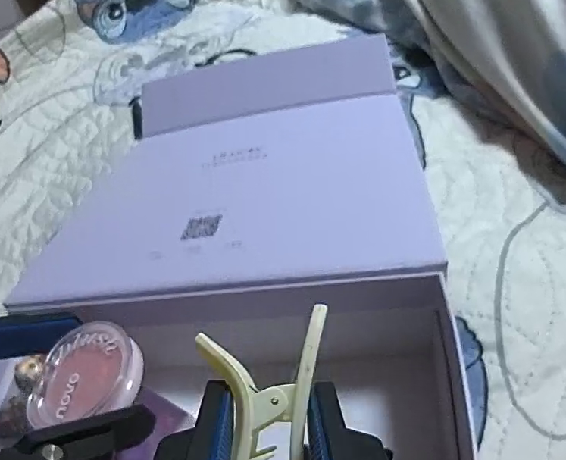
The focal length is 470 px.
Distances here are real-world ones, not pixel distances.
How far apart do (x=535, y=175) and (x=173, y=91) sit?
303 mm

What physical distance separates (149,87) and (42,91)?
0.19 meters

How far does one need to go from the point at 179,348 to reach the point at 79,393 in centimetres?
6.6

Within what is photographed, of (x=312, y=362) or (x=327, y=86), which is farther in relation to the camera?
(x=327, y=86)

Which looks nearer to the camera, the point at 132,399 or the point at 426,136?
the point at 132,399

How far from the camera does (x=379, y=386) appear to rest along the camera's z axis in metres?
0.20

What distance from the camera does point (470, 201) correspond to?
27.4 centimetres

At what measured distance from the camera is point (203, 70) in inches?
15.46

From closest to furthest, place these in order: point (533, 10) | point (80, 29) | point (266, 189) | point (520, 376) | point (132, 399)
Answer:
point (132, 399)
point (520, 376)
point (266, 189)
point (533, 10)
point (80, 29)

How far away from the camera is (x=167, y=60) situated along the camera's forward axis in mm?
514

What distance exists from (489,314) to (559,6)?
0.766 feet

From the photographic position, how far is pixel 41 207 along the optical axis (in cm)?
35.7

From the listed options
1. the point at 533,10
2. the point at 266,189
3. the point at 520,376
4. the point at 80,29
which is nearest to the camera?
the point at 520,376

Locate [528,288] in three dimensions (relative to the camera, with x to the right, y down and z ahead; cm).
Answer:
(12.6, 2.8, 21.6)

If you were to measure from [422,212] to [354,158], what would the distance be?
0.236ft

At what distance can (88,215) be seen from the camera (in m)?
0.28

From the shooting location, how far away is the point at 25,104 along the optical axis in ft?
1.56

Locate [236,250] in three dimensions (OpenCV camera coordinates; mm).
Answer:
(-21, 9, 208)

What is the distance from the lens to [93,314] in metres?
0.21

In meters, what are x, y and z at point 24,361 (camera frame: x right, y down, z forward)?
(-0.138, 0.068, 0.215)

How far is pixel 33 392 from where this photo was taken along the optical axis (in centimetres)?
16.2

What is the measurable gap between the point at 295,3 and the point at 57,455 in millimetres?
648

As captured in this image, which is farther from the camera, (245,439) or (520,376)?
(520,376)
